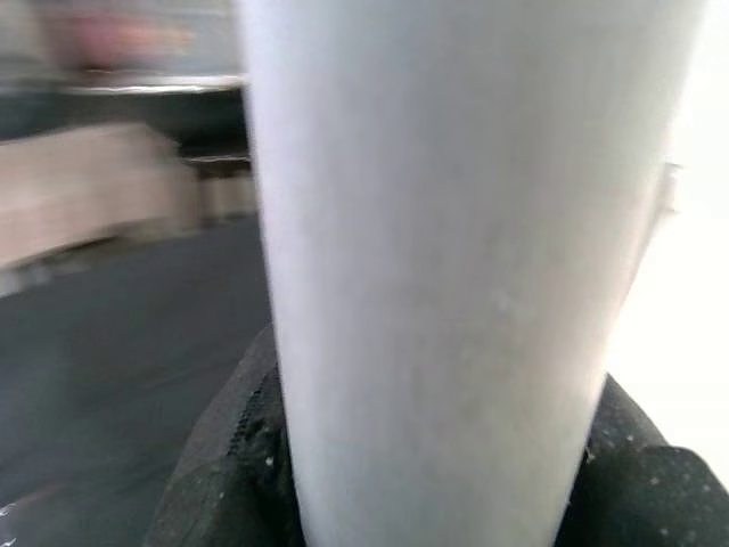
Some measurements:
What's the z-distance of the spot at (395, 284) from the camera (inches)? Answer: 2.0
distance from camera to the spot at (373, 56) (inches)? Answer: 1.7
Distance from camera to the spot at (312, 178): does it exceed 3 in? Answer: nope
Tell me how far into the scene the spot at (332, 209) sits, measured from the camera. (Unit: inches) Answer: 2.0
